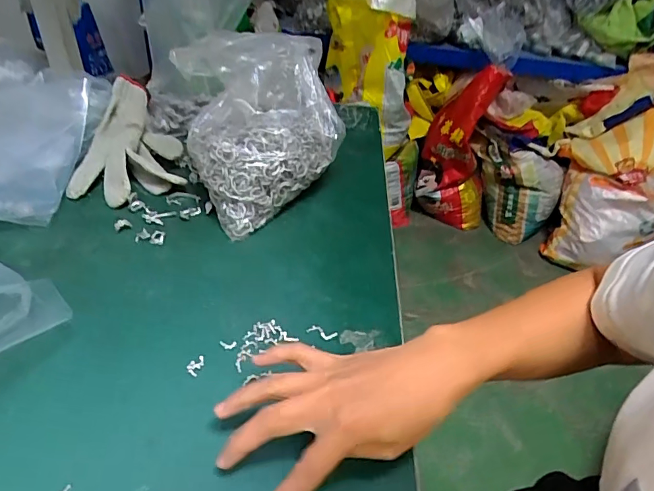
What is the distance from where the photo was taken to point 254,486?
0.931 ft

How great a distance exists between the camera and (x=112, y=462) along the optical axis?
0.294 meters

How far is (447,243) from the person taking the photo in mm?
1674

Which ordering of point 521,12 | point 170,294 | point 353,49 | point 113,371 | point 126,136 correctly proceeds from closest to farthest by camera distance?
point 113,371 → point 170,294 → point 126,136 → point 353,49 → point 521,12

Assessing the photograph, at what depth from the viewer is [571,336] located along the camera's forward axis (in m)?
0.352

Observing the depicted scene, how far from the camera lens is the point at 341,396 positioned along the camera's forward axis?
10.81 inches

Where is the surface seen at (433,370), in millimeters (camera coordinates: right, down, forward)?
(67, 78, 285)

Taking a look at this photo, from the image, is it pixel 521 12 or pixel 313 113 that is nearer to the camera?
pixel 313 113

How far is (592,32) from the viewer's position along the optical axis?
1559 millimetres

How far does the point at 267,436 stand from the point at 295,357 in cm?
5.3

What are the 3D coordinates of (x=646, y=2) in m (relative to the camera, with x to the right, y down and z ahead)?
(1.069, -0.813, 1.516)

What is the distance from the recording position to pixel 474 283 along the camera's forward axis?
1.534 meters

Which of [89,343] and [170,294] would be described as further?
[170,294]

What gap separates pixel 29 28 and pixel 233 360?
504 mm

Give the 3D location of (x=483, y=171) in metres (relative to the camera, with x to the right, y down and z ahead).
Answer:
(0.582, -0.273, 1.685)

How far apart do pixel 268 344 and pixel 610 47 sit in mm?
1769

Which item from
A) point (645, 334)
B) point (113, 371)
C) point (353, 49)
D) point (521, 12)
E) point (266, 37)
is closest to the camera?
point (645, 334)

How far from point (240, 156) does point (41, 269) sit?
20.8cm

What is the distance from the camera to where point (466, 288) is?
1516mm

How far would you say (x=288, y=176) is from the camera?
1.565ft

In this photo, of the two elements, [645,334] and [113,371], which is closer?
[645,334]

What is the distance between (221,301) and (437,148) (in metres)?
1.349

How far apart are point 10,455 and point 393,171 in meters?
1.488
